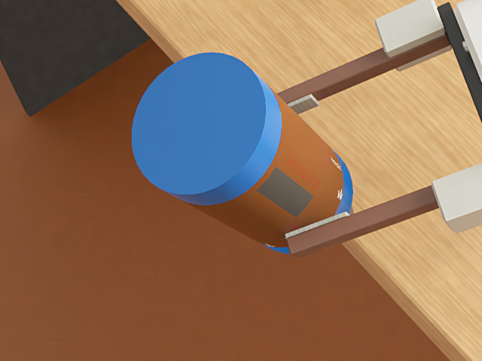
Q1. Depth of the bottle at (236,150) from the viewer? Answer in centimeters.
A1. 29.2 centimetres

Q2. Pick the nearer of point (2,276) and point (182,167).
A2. point (182,167)

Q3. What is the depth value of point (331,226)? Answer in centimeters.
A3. 34.3 centimetres

